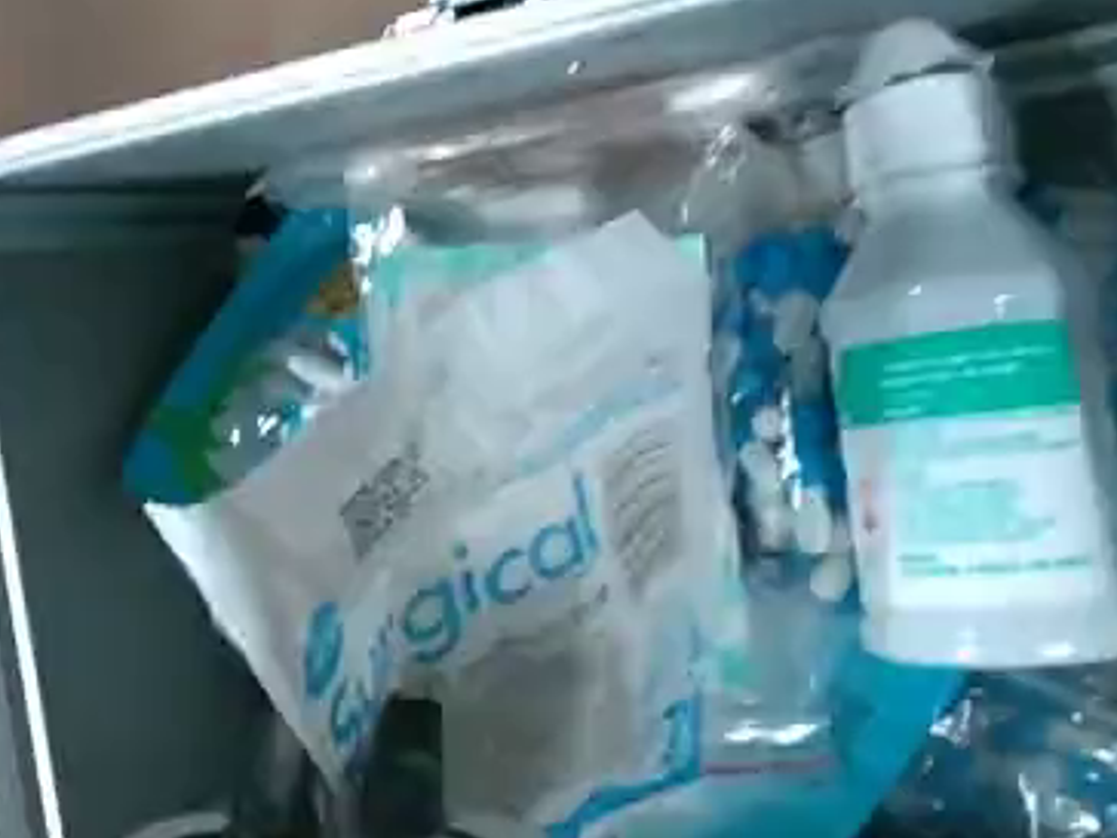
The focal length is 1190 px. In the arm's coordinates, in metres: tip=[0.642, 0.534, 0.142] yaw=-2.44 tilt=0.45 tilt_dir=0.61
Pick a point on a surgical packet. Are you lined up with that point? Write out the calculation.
Surgical packet: pixel (495, 547)
Where the gripper would land: (645, 525)
Error right in the picture ≈ 0.018 m (measured in the arm's xy plane; from this camera angle, the point appears left of the landing spot)
Error up in the picture ≈ 0.027 m
Picture right, in the arm's axes = (cos(yaw), sin(yaw)) = (cos(-2.44), sin(-2.44)) = (-0.764, -0.645)
Picture up, in the arm's axes = (-sin(yaw), cos(yaw)) = (0.645, -0.764)
Move = error right * picture right + error up * picture up = 0.018 * (-0.764, -0.645) + 0.027 * (0.645, -0.764) = (0.004, -0.032) m
Goal = tip + move = (0.642, 0.534) + (0.004, -0.032) = (0.646, 0.502) m
Length of the move = sqrt(0.004^2 + (-0.032)^2) = 0.032 m
Lined up (within 0.02 m)? 0.032 >= 0.02, so no
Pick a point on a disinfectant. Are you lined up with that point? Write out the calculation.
Disinfectant: pixel (962, 394)
Where the gripper would land: (645, 525)
Error right in the picture ≈ 0.069 m
Error up in the picture ≈ 0.041 m
Picture right, in the arm's axes = (cos(yaw), sin(yaw)) = (cos(-2.44), sin(-2.44)) = (-0.764, -0.645)
Picture up, in the arm's axes = (-sin(yaw), cos(yaw)) = (0.645, -0.764)
Move = error right * picture right + error up * picture up = 0.069 * (-0.764, -0.645) + 0.041 * (0.645, -0.764) = (-0.026, -0.076) m
Goal = tip + move = (0.642, 0.534) + (-0.026, -0.076) = (0.616, 0.458) m
Length of the move = sqrt((-0.026)^2 + (-0.076)^2) = 0.080 m
Lined up (within 0.02 m)? 0.080 >= 0.02, so no
